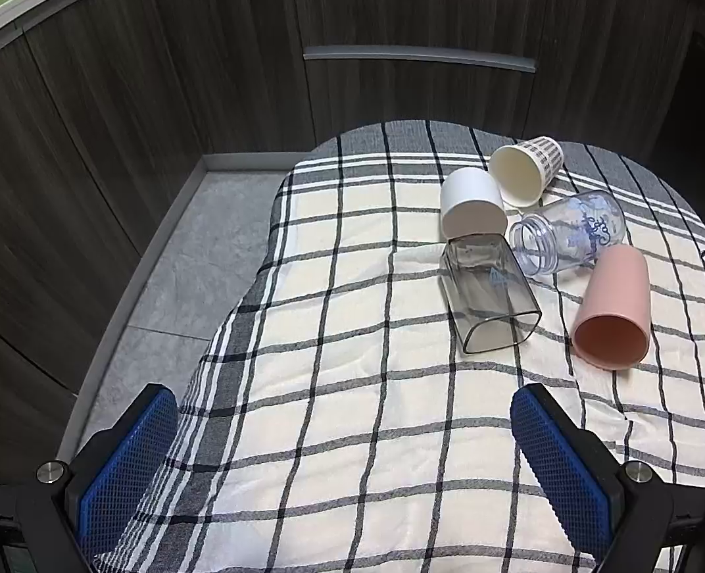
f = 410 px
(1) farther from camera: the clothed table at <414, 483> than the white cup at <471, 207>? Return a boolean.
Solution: False
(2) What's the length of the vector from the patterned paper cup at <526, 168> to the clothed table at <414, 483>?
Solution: 13.3 inches
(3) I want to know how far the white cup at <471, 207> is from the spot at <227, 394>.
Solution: 11.1 inches
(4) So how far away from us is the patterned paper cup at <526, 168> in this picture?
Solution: 15.9 inches
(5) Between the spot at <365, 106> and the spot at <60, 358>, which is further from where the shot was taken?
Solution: The spot at <365, 106>
